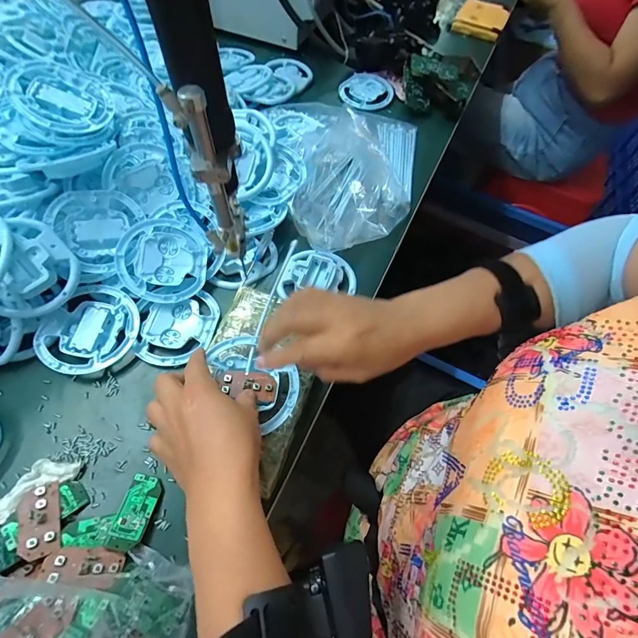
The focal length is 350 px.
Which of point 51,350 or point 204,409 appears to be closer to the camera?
point 204,409

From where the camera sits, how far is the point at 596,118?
84.4cm

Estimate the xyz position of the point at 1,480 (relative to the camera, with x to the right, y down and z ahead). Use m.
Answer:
(-0.301, 0.153, 0.335)

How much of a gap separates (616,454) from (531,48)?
1.88 metres

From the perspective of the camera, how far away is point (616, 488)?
0.15m

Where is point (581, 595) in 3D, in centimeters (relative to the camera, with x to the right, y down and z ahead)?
(10.1, 10.6, 13.6)

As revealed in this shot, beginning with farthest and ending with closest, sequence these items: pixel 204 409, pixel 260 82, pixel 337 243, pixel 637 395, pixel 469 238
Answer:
pixel 469 238 > pixel 260 82 > pixel 337 243 > pixel 204 409 > pixel 637 395

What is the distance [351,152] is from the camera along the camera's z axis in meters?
0.56

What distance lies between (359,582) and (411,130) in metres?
0.68

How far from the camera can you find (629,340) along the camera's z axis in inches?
7.51

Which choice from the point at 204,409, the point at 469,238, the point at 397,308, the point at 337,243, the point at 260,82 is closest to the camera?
the point at 204,409

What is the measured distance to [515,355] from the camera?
23.8 cm

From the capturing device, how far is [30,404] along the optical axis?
14.82 inches

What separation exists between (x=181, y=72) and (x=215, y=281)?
260 mm

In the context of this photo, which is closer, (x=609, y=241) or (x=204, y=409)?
(x=204, y=409)

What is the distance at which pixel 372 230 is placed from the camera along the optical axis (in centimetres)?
51.9

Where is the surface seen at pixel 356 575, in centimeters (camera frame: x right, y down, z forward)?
(2.3, 16.2, 22.3)

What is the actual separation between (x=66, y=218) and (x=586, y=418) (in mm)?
516

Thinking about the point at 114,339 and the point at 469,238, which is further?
the point at 469,238

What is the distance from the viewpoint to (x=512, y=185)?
1.09m

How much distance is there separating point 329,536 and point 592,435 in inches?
41.82

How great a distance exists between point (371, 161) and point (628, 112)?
725 mm

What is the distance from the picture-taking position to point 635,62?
2.338 feet
